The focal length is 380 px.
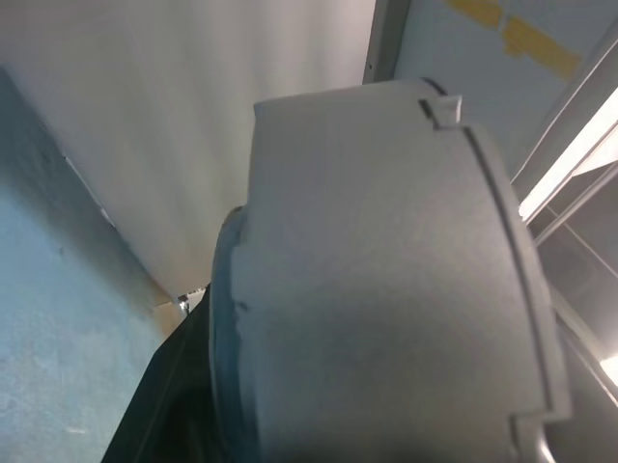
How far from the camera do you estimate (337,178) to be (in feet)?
0.202

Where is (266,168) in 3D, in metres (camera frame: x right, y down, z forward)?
(-0.007, -0.012, 0.064)

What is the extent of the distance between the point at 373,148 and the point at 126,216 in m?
0.754

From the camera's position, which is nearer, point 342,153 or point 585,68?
point 342,153

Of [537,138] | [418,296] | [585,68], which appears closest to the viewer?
[418,296]

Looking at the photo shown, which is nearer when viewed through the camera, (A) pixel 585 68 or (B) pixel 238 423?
(B) pixel 238 423

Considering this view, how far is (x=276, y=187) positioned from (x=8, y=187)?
0.377m

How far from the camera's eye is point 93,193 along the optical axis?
2.135 feet

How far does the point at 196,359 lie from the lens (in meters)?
0.065

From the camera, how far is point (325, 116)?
69mm

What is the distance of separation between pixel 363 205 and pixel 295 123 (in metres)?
0.021

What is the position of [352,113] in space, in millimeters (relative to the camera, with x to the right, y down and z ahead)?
(8, -22, 68)

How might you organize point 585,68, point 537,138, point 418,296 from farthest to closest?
1. point 537,138
2. point 585,68
3. point 418,296

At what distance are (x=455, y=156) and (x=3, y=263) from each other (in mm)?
326

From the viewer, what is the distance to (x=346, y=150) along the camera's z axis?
0.209ft

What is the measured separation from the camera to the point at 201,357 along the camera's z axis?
6.5 cm

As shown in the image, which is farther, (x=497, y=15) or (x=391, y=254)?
(x=497, y=15)

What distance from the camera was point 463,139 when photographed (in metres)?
0.063

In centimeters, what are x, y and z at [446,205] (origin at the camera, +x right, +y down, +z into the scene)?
(2.2, -0.5, 6.0)

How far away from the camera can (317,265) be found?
58 mm

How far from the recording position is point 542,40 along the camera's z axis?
25.6cm

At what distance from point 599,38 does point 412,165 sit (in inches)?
9.51

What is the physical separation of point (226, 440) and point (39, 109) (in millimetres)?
573
